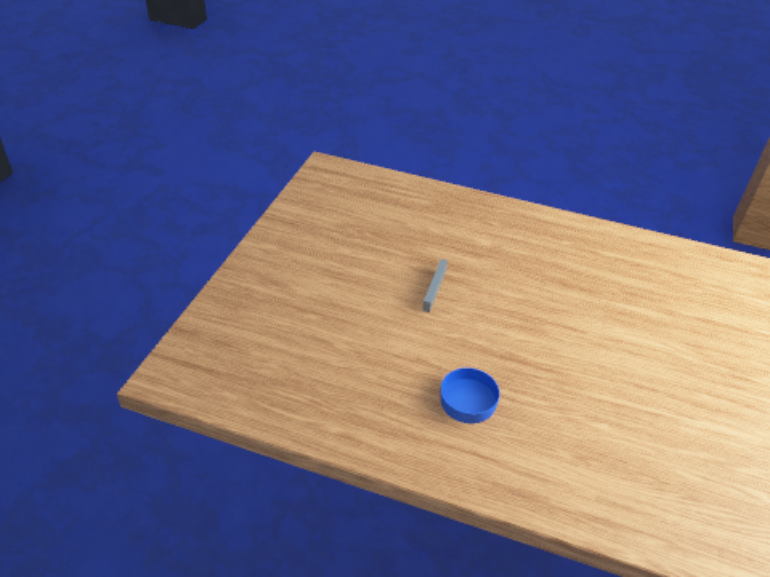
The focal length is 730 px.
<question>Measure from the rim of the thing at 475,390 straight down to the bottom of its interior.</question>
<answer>Around 19 mm.</answer>
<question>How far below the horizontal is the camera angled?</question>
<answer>Around 43 deg.</answer>
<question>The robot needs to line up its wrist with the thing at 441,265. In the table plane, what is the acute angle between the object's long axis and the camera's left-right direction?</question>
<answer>Around 72 deg.</answer>
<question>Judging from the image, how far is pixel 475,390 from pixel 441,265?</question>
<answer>Around 228 mm.</answer>
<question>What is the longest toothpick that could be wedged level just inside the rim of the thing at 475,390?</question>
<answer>Around 72 mm.</answer>
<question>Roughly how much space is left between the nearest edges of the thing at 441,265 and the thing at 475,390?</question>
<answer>Around 127 mm.</answer>
